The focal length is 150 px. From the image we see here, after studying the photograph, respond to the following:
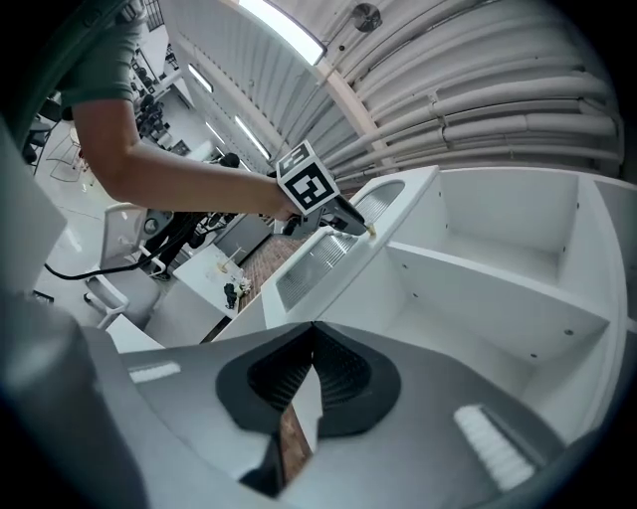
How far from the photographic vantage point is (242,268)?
2294 millimetres

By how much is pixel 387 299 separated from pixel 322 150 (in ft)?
8.670

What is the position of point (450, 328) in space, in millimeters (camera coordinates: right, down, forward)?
(332, 196, 279)

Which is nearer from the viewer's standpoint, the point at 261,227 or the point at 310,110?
the point at 310,110

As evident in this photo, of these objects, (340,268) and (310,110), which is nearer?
(340,268)

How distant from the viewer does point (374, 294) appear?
34.1cm

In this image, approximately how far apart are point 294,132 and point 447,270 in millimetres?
3175

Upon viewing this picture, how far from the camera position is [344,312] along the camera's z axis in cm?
31.8

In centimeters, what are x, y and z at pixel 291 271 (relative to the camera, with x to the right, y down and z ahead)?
(-9.2, 7.4, 51.4)

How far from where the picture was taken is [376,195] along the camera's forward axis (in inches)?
19.80

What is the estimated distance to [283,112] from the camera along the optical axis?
206.4cm

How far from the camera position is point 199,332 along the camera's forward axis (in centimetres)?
101.7

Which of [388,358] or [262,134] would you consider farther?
[262,134]

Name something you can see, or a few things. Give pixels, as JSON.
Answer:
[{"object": "door", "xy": [328, 254]}]

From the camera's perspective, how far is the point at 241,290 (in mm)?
1531

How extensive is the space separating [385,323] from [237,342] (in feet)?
1.352

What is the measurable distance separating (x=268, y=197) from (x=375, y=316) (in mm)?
366

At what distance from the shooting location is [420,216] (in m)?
0.380
